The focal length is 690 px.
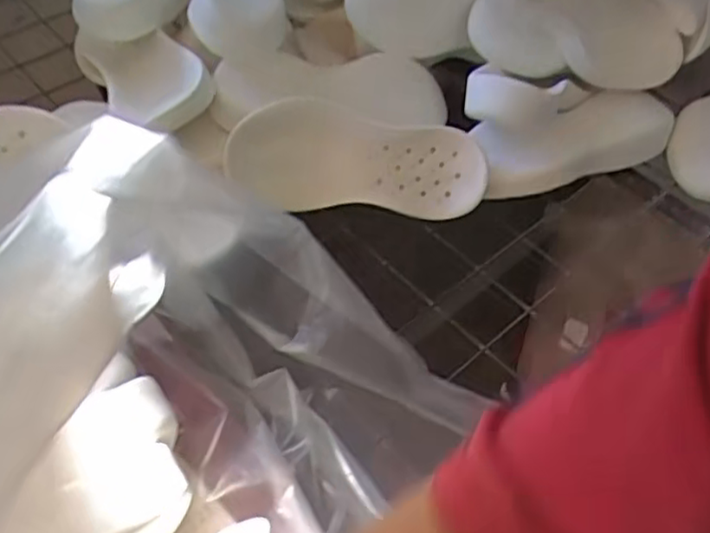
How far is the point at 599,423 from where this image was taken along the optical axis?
8.13 inches

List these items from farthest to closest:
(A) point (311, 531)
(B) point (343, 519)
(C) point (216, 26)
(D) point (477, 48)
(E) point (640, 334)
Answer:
(D) point (477, 48)
(C) point (216, 26)
(B) point (343, 519)
(A) point (311, 531)
(E) point (640, 334)

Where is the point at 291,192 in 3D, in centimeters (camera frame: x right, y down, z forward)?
(-6.9, -8.0, 73.9)

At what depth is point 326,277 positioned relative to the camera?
22.18 inches

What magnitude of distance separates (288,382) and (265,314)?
5.9 centimetres

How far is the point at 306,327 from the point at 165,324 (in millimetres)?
117

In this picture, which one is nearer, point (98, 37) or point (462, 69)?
point (98, 37)

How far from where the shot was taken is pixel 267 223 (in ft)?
1.775

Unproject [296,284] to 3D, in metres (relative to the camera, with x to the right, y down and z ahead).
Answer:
(-0.048, 0.015, 0.562)

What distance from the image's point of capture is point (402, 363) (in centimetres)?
57.7

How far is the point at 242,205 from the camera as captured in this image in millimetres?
528

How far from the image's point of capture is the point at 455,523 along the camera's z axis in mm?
225

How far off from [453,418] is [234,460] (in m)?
0.178

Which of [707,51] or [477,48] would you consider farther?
[477,48]

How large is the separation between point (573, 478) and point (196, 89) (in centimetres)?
62.1

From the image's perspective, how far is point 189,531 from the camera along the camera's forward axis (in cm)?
49.2

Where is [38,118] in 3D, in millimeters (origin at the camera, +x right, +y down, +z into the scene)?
(-302, -142, 655)

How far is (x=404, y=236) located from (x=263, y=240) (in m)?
0.227

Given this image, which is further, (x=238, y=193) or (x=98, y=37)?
(x=98, y=37)

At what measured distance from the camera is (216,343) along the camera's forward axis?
56.2 cm

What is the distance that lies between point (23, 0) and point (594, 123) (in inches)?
29.70

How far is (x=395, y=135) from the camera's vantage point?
2.258 ft

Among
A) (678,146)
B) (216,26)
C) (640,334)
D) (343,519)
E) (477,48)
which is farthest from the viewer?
(477,48)
